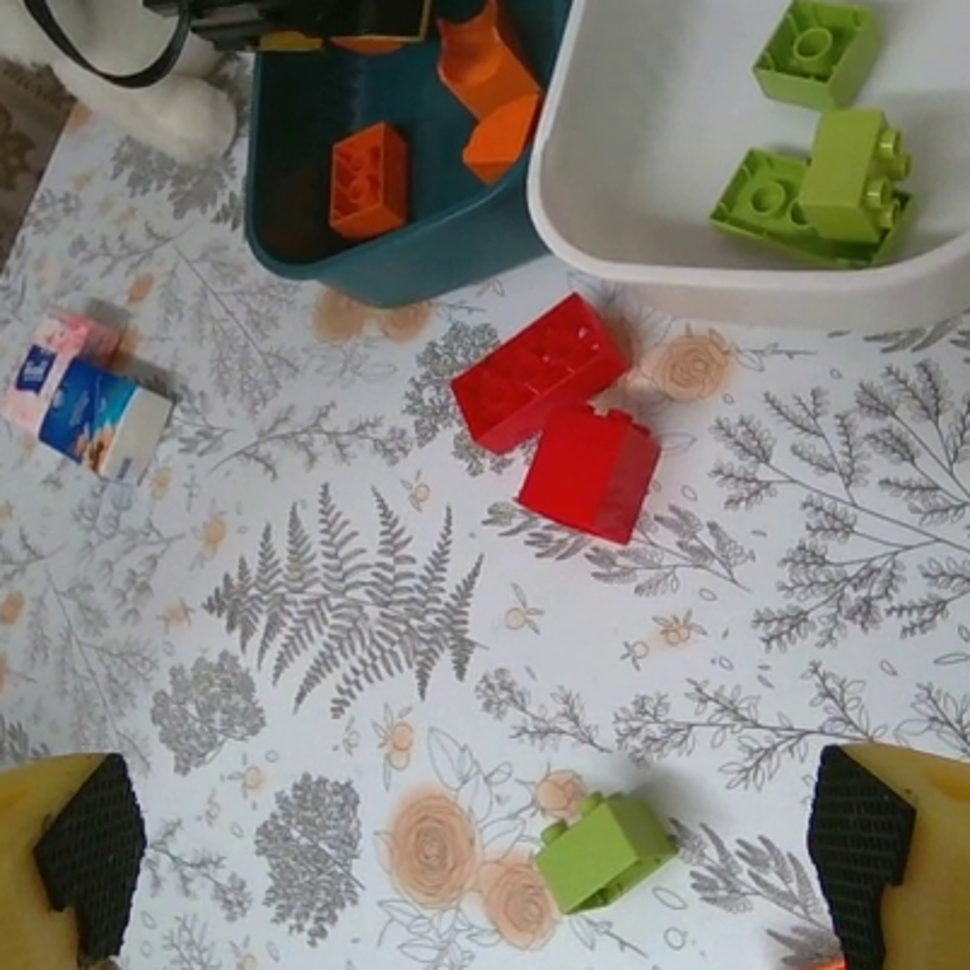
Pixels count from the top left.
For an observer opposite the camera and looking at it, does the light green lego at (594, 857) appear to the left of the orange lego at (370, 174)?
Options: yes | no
yes

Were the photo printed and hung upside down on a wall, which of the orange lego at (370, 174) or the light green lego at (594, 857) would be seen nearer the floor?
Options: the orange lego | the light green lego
the orange lego

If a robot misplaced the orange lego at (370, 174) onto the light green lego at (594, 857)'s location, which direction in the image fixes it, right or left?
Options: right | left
left

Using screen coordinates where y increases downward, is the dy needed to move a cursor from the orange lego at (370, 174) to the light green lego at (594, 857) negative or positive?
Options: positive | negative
positive

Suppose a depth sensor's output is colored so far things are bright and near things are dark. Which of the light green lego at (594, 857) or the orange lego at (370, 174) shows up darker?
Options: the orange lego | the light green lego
the light green lego

